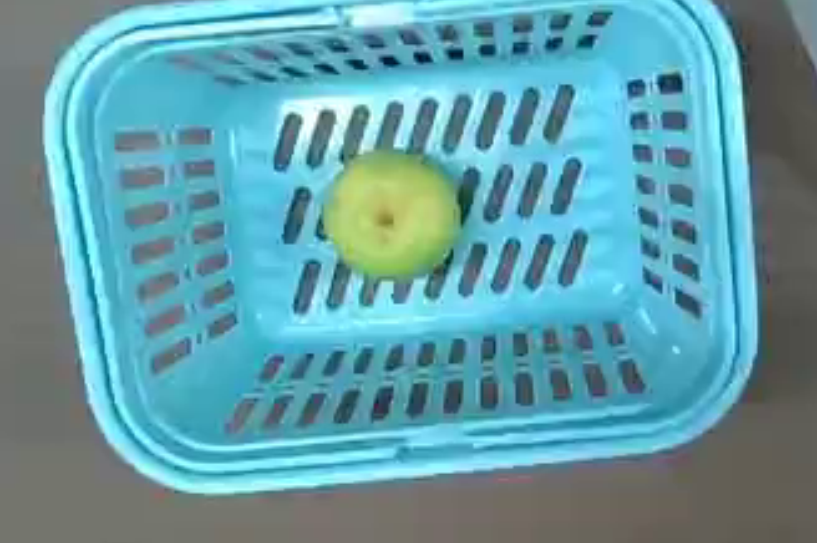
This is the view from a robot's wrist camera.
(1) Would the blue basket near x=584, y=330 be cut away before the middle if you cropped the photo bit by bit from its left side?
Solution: No.
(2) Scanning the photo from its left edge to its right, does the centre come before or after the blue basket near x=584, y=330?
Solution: Before.
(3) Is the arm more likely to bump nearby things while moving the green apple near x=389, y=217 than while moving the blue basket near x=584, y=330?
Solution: No.
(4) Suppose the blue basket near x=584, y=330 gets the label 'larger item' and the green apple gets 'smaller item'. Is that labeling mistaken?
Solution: No.
